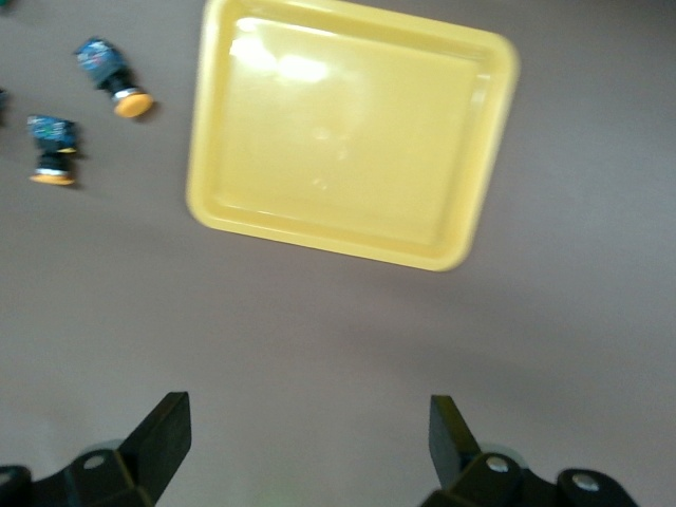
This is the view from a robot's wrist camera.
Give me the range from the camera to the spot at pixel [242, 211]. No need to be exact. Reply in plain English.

Somewhere near 50 cm.

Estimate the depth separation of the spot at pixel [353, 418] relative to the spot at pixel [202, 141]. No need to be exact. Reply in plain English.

About 11 cm.

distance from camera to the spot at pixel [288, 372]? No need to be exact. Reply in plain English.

Approximately 55 cm.

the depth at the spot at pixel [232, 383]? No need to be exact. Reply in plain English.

Around 56 cm.

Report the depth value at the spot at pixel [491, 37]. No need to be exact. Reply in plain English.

It's 42 cm away.

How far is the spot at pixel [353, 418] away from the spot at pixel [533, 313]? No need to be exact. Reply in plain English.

They're about 28 cm apart.

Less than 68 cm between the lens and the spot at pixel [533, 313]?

yes

